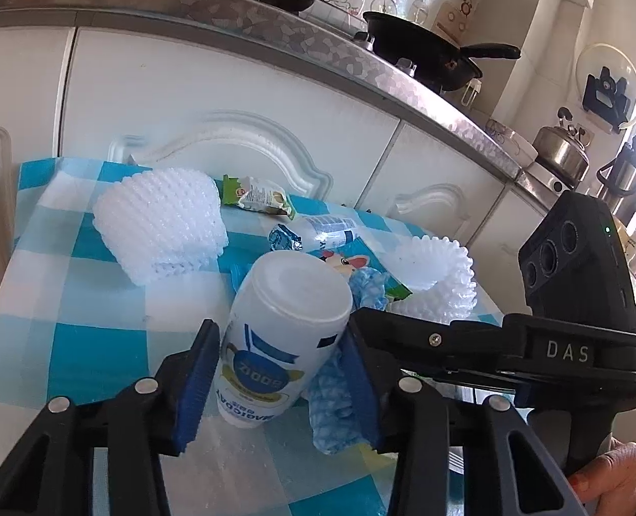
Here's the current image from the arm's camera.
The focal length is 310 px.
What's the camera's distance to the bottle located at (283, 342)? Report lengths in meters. 0.098
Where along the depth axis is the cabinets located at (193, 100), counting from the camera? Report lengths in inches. 10.6
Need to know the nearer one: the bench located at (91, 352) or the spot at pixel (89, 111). bench located at (91, 352)
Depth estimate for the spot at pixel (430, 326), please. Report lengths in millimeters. 113
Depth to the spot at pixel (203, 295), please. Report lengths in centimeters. 20.3
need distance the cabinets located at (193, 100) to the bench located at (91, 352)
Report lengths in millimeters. 257
